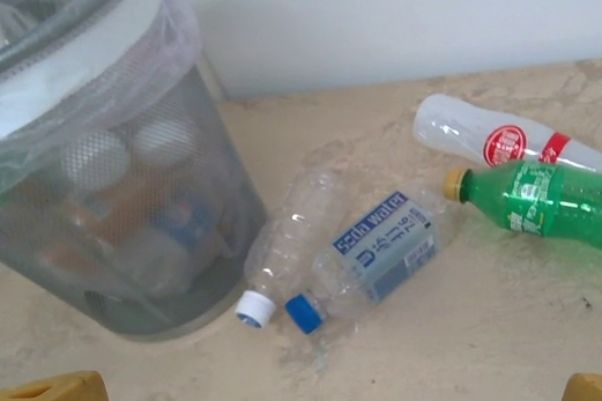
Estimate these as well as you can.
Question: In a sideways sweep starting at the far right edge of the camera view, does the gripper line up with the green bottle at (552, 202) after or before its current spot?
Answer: before

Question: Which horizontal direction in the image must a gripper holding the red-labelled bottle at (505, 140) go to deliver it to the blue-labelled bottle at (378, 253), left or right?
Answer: left

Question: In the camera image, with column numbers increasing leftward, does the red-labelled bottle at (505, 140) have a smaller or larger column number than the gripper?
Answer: smaller

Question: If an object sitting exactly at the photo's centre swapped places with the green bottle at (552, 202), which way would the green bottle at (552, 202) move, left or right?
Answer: left

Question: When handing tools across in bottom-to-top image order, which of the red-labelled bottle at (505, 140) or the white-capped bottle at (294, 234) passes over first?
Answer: the white-capped bottle

